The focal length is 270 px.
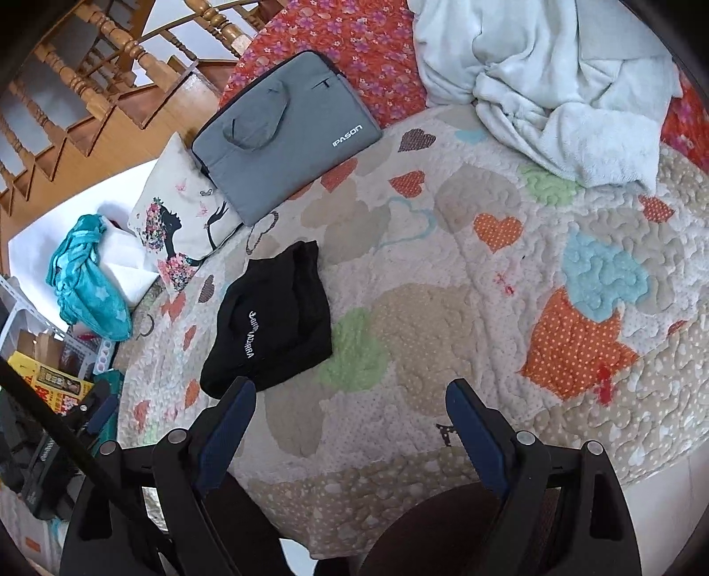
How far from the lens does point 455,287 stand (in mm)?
246

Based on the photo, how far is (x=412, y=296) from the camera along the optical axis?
10.33 inches

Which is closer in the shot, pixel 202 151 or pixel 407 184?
pixel 407 184

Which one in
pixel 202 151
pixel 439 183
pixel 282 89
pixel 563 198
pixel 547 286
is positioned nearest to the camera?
pixel 547 286

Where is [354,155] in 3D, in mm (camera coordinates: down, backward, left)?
(-307, -497, -8)

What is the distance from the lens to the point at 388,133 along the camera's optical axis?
0.472 metres

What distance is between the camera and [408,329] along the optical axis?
0.246m

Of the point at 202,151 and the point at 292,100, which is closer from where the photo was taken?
the point at 292,100

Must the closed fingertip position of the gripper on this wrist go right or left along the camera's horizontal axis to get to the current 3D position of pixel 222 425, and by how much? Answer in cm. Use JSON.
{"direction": "left", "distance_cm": 4.3}

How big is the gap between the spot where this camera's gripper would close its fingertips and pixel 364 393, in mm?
118

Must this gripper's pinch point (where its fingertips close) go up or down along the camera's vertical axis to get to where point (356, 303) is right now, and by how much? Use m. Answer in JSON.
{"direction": "up", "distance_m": 0.039}

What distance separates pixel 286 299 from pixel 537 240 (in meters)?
0.283

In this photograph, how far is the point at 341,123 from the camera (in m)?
0.468

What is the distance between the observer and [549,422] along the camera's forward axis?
0.147m

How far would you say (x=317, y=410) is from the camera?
0.850 ft

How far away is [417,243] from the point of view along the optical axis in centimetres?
30.0

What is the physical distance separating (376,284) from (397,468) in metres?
0.188

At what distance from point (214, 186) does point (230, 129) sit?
164mm

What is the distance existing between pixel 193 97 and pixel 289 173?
0.451 m

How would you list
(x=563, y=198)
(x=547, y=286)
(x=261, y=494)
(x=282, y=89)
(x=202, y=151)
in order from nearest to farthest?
(x=547, y=286), (x=563, y=198), (x=261, y=494), (x=282, y=89), (x=202, y=151)

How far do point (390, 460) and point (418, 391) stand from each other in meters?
0.064

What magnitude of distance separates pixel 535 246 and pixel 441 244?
0.105 m

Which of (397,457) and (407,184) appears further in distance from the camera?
(407,184)

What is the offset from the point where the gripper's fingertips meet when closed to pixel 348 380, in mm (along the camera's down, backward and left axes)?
(35, -126, 3)

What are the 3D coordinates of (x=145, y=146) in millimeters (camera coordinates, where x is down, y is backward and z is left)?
(-520, -584, 670)

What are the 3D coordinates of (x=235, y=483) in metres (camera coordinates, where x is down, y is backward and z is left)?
(0.253, -0.301, 0.164)

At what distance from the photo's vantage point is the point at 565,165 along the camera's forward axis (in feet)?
0.669
